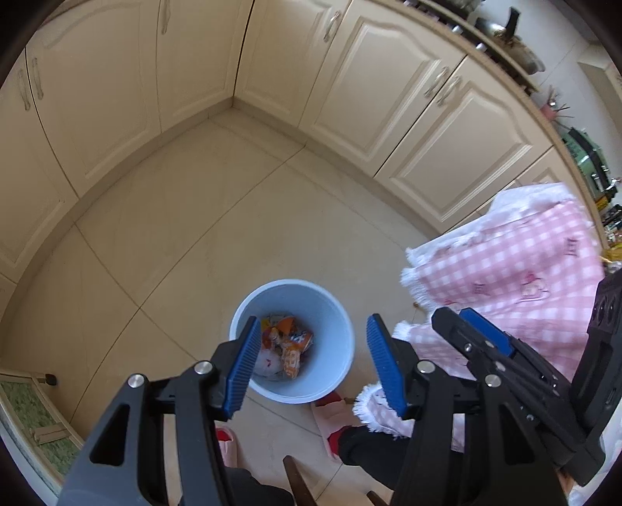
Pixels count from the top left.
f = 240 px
depth at point (218,118): 969 millimetres
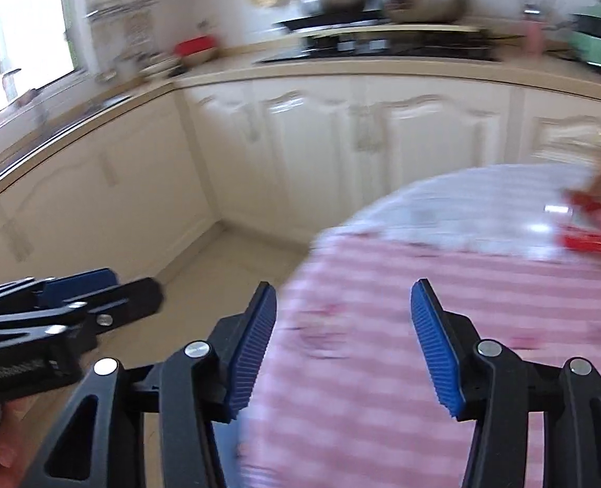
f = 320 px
depth at point (409,415): 178 millimetres
